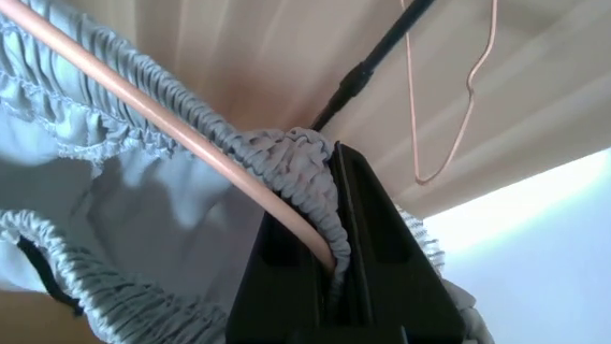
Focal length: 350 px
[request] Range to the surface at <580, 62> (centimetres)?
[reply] about 75.7 centimetres
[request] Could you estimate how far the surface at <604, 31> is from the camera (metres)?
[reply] about 0.694 metres
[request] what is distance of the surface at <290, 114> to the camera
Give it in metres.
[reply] about 1.054 metres
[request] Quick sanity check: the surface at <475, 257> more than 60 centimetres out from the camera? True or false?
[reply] true
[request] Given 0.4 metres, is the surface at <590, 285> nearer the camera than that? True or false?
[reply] false
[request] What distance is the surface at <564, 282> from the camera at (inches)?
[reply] about 36.1 inches
